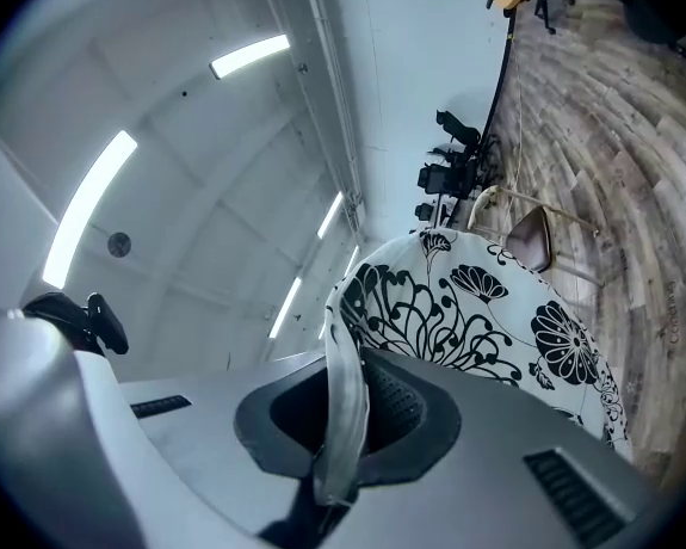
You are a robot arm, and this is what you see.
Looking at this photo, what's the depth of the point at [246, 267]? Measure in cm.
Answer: Around 327 centimetres.
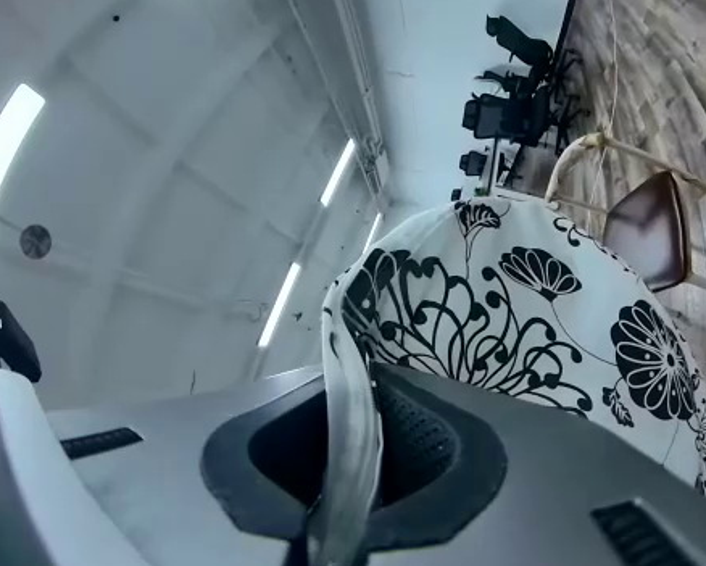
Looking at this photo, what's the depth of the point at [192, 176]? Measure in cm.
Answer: Around 240 centimetres.
